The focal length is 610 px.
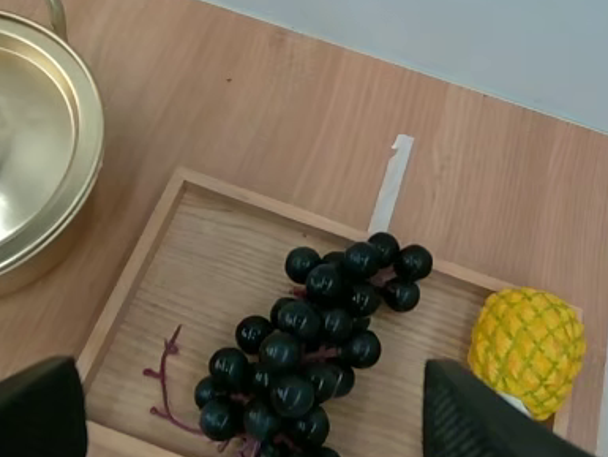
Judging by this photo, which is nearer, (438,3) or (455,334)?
(455,334)

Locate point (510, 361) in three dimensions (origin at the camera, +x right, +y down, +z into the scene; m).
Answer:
(0.104, 0.067, 0.306)

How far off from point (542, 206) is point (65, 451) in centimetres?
37.1

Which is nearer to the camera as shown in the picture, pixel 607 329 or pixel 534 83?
pixel 607 329

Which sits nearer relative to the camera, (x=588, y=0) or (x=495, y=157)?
(x=588, y=0)

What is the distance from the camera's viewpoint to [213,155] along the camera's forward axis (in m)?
0.409

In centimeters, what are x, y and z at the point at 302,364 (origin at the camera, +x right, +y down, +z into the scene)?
(-0.1, 6.8, 30.8)

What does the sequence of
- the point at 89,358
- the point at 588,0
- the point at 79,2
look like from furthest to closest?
the point at 79,2 → the point at 588,0 → the point at 89,358

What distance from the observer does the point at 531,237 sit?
1.323 ft

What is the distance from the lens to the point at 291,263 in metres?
0.340

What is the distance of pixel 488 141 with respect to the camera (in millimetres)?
431

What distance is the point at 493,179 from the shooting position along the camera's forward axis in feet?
1.375

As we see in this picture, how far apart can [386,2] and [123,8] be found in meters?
0.194

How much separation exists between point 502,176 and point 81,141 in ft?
0.896

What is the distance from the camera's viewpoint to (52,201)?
30.9cm

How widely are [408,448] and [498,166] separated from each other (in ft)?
0.662

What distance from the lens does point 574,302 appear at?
0.386 meters

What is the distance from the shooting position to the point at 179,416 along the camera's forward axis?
333mm

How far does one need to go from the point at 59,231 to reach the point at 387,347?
7.47 inches

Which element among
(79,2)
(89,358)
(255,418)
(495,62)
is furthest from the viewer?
(79,2)

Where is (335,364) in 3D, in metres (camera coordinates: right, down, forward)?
(0.017, 0.072, 0.325)

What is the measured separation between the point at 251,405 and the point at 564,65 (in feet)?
0.971

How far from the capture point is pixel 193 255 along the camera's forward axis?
1.216ft
